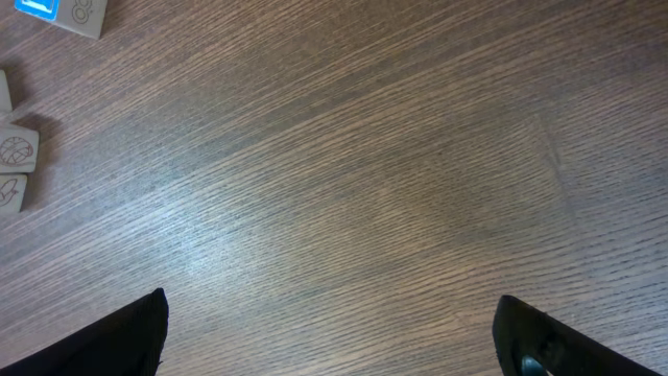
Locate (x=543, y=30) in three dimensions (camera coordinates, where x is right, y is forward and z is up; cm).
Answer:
(11.1, 17.5, 8.1)

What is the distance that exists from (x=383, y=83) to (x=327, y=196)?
7.3 centimetres

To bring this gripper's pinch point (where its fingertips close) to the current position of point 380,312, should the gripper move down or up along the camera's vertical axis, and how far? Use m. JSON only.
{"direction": "down", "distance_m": 0.040}

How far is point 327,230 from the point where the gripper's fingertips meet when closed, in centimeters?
10.8

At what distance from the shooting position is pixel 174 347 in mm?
227

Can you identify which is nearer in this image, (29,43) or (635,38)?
(635,38)

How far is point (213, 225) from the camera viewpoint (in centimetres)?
21.6

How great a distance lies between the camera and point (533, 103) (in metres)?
0.18

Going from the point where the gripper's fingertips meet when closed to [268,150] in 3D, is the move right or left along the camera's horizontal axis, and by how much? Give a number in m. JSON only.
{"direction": "left", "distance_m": 0.038}

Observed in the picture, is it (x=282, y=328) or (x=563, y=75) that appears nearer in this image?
(x=563, y=75)

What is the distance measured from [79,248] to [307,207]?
169 millimetres

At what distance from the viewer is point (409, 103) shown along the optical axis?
0.19m

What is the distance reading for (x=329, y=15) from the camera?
0.19 m

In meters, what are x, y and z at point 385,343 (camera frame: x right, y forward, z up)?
(0.033, 0.201, -0.093)

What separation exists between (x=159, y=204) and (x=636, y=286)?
0.28m

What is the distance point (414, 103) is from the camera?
189mm

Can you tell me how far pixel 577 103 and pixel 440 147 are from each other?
0.07 m

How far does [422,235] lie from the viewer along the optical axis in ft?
0.63

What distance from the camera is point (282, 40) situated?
200 mm

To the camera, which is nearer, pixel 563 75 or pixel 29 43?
pixel 563 75

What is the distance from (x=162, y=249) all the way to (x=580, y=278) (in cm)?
25.0

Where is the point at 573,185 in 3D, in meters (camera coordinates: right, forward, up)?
(0.128, 0.177, 0.001)

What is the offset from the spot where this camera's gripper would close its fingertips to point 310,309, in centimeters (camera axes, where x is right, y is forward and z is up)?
(-1.2, 11.3, -4.1)

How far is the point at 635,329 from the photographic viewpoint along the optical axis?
176 millimetres

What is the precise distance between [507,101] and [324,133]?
101mm
